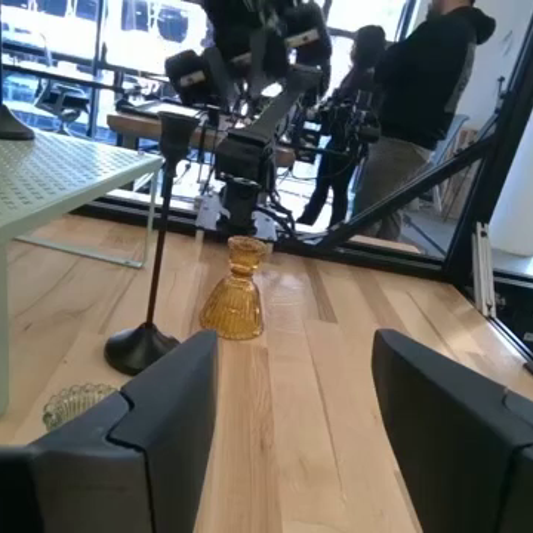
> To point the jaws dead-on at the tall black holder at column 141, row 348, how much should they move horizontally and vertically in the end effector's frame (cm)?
Left 11.2cm, then down 15.4cm.
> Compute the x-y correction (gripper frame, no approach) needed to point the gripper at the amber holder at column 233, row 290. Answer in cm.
Left 3.5cm, then down 14.0cm.
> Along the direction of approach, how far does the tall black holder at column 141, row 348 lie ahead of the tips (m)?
0.281m.
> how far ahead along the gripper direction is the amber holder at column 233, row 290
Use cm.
38.2cm.
